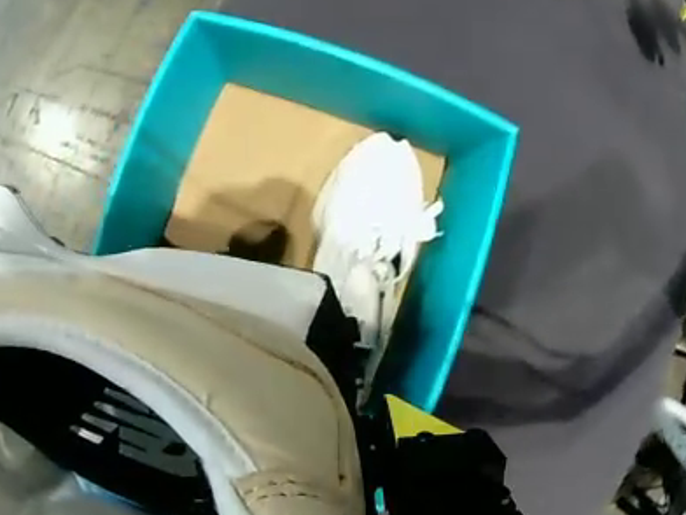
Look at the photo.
Input: Depth reading at the surface at column 466, row 34, in centimeters? Reply in plain English.
Output: The z-distance from the camera to the surface at column 466, row 34 is 42.5 centimetres.
Input: Depth reading at the surface at column 398, row 303, in centimeters? Reply in plain English.
Output: The z-distance from the camera to the surface at column 398, row 303 is 42.0 centimetres.
Input: Depth reading at the surface at column 510, row 74, in centimeters? Reply in plain English.
Output: The z-distance from the camera to the surface at column 510, row 74 is 43.6 centimetres.
Input: Depth reading at the surface at column 39, row 198, in centimeters? Reply in plain English.
Output: The z-distance from the camera to the surface at column 39, row 198 is 103.3 centimetres.
Input: Depth reading at the surface at column 580, row 226, in centimeters? Reply in plain English.
Output: The z-distance from the camera to the surface at column 580, row 226 is 46.3 centimetres.
Input: Depth reading at the surface at column 291, row 70, in centimeters? Reply in plain English.
Output: The z-distance from the camera to the surface at column 291, row 70 is 31.4 centimetres.
Input: What's the as-the-crow-flies distance from the surface at column 580, row 226 to the surface at column 398, row 303, in centimeters? Reply in plain English.
Output: The distance from the surface at column 580, row 226 to the surface at column 398, row 303 is 30.5 centimetres.
Input: If I'm looking through this camera, how far away is the surface at column 580, row 100, in centimeters? Reply in plain English.
Output: The surface at column 580, row 100 appears at a camera distance of 45.8 centimetres.
